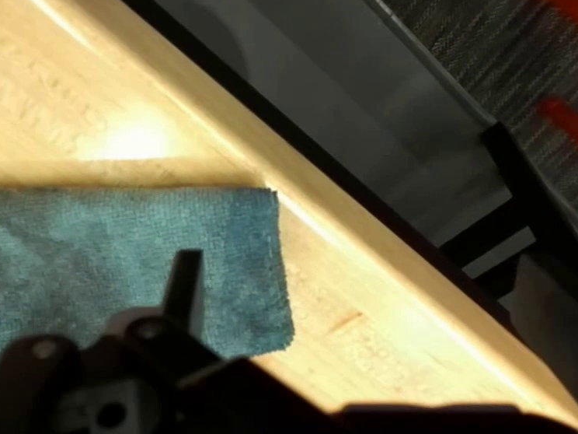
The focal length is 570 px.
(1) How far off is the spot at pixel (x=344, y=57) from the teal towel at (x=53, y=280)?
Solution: 105.5 centimeters
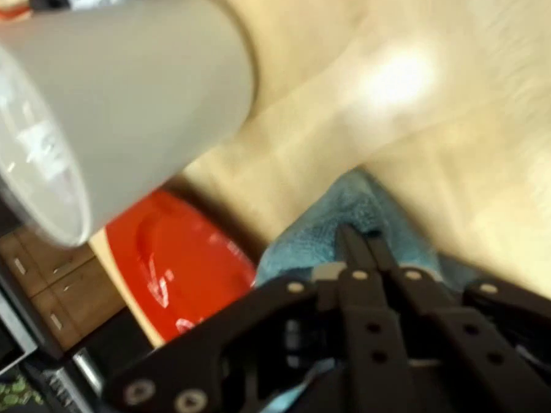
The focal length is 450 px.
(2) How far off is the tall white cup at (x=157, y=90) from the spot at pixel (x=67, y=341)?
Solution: 277.8 centimeters
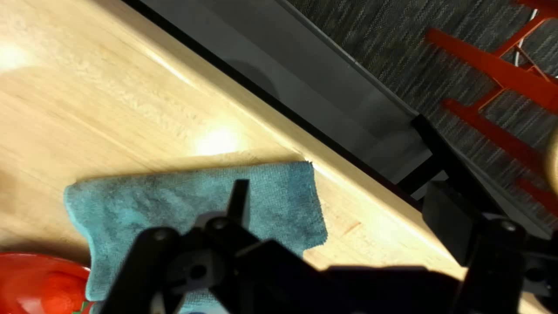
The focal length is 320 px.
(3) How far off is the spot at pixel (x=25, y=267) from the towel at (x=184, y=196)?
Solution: 21.5 centimeters
